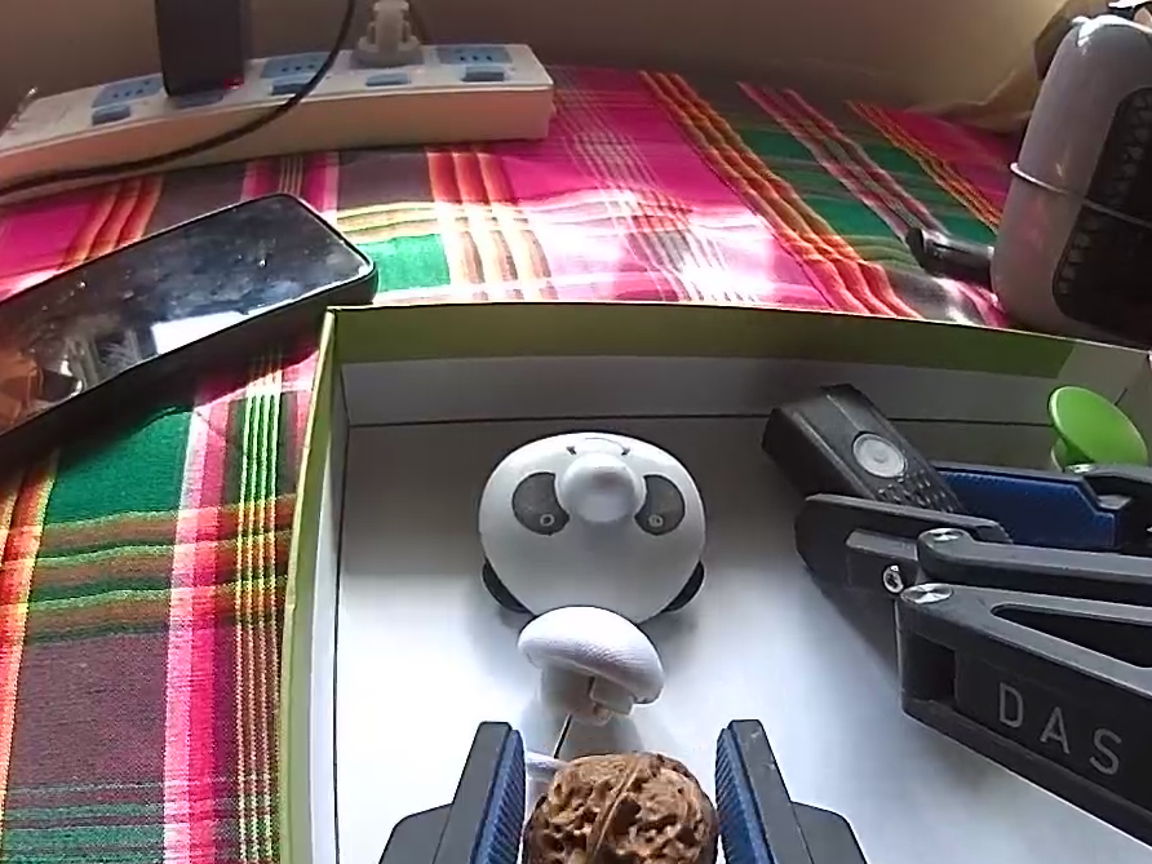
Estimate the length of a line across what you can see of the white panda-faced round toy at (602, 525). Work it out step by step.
Real span ≈ 4.4 cm
Edge pixels: (480, 518), (704, 532)
Span in the image = √((704 − 480)² + (532 − 518)²) = 224 px
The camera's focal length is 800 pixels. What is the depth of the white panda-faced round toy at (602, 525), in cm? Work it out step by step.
Depth = focal length × real span / span in the image = 800 × 4.4 / 224 = 15.7 cm
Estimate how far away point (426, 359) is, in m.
0.170
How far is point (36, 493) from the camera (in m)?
0.156
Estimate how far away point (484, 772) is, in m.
0.104
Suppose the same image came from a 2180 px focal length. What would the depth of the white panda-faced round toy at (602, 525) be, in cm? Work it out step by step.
Depth = focal length × real span / span in the image = 2180 × 4.4 / 224 = 42.8 cm
